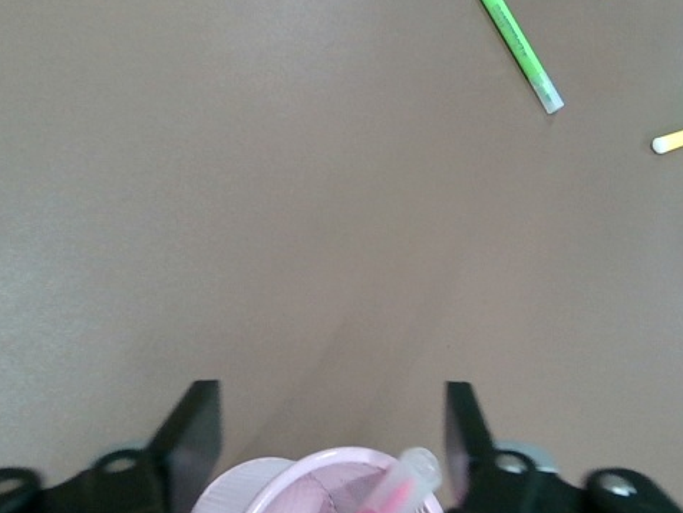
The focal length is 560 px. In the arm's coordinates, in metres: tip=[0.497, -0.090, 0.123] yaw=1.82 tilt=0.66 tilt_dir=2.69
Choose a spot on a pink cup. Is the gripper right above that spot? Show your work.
Pink cup: at (261, 499)
Spot straight below the gripper: (230, 417)
Error right in the image ≈ -0.010 m (measured in the arm's xy plane; from this camera angle, the point appears right of the landing spot)
Error up in the image ≈ -0.027 m
Image right, in the arm's axes = (cos(yaw), sin(yaw)) = (cos(1.82), sin(1.82)) = (-0.247, 0.969)
Image up, in the arm's axes = (-sin(yaw), cos(yaw)) = (-0.969, -0.247)
Move = error right × image right + error up × image up = -0.010 × (-0.247, 0.969) + (-0.027) × (-0.969, -0.247) = (0.029, -0.003) m
New position = tip + move = (0.497, -0.090) + (0.029, -0.003) = (0.526, -0.093) m
Distance to move = √(0.029² + (-0.003)²) = 0.029 m
Lined up (within 0.02 m)? 0.029 ≥ 0.02, so no
